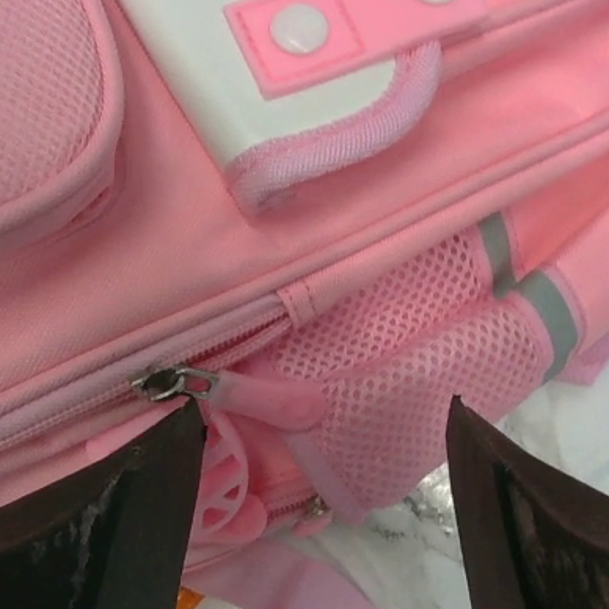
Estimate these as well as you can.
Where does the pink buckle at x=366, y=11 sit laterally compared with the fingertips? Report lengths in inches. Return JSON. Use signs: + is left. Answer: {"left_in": -0.4}
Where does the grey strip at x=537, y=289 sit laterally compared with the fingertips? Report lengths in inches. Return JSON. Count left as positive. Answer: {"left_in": -2.3}
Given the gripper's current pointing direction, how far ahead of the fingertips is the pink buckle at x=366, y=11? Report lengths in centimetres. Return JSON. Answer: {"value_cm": 6.4}
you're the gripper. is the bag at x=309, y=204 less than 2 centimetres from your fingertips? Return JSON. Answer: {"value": false}
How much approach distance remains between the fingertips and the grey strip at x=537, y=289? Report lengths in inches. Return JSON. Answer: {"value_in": 1.5}
